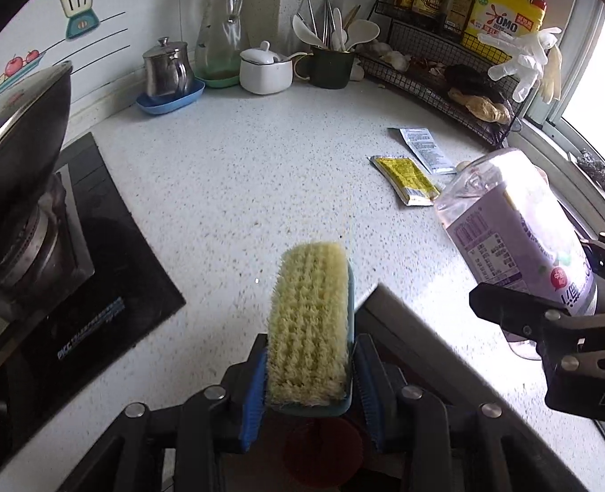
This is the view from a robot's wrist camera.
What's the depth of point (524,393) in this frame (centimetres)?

17.1

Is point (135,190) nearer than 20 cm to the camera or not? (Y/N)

N

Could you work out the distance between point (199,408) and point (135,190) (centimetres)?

29.0

